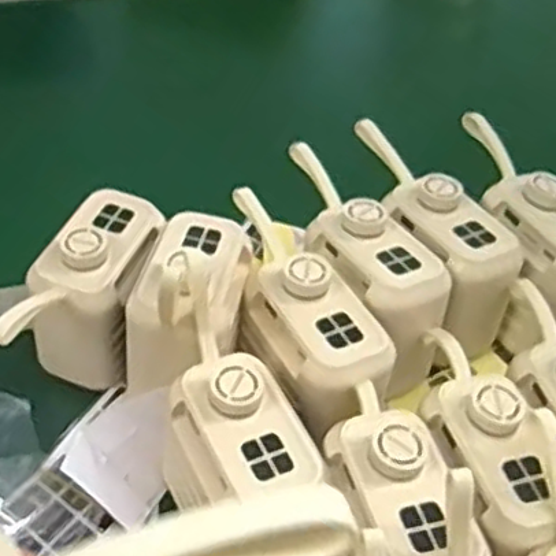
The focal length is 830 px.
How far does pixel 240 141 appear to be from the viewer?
3.954ft

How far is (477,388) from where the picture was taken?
1.343 feet

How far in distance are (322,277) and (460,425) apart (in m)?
0.102

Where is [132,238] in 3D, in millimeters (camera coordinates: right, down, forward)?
(-83, -22, 467)

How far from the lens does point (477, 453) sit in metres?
0.400

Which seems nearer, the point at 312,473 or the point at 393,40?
the point at 312,473

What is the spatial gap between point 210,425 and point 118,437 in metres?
0.078

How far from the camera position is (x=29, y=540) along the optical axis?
41.8 cm

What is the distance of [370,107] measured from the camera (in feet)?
4.040

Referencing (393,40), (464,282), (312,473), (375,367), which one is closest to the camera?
(312,473)

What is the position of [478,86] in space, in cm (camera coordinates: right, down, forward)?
(29.3, -28.1, 123.1)

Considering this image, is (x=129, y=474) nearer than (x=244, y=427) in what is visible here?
No

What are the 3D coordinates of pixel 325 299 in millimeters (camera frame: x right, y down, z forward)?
(25, 11, 442)

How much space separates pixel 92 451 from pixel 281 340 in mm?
115

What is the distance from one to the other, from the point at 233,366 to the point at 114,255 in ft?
0.337

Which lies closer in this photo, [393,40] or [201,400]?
[201,400]

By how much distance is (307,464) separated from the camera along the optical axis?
380mm

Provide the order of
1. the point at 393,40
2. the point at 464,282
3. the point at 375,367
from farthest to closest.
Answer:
the point at 393,40 → the point at 464,282 → the point at 375,367

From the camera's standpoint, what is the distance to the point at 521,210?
530 millimetres

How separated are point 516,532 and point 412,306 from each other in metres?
0.133

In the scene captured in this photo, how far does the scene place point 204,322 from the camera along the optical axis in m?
0.415

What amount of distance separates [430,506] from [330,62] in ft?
3.046

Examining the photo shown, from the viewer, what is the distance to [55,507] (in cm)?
43.5
